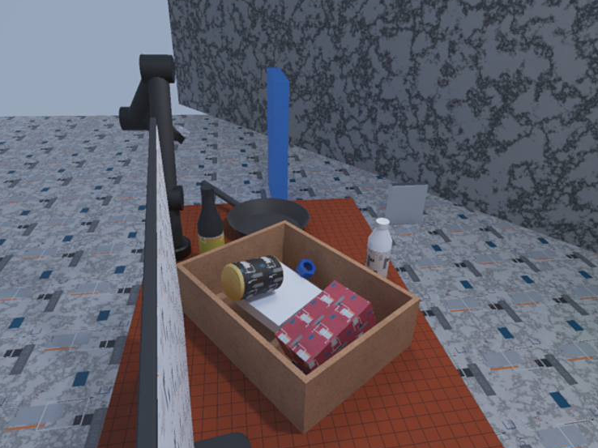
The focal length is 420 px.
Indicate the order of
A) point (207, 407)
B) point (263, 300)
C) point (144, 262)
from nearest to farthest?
point (144, 262) → point (207, 407) → point (263, 300)

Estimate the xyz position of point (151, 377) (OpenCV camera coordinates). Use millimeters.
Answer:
(-72, 75, 210)

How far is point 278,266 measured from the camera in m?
0.868

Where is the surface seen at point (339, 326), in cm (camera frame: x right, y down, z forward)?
(7.0, 17.5, 72.4)

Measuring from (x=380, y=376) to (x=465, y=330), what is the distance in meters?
1.420

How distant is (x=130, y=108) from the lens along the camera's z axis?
1.102 metres

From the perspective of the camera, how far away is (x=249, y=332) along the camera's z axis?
71.9cm

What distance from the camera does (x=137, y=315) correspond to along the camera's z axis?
92.2 centimetres

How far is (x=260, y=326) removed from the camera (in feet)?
2.946

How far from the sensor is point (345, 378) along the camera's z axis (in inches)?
28.14

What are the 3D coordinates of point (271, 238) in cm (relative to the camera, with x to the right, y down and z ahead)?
(-6.8, 3.6, 103.7)

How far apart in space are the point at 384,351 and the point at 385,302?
11.4 cm

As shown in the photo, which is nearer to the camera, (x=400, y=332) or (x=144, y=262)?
(x=144, y=262)

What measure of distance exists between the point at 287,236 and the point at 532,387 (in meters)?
1.378

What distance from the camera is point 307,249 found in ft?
3.319

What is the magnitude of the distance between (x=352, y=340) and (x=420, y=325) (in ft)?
0.791

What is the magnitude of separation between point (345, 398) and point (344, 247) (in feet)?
1.642

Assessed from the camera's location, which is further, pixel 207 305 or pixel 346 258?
pixel 346 258

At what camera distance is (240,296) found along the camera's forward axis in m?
0.813

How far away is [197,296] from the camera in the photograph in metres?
0.844

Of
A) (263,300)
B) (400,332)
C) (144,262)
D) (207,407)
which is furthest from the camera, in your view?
(263,300)

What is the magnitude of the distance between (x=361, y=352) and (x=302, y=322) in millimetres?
114

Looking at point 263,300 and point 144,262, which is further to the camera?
point 263,300
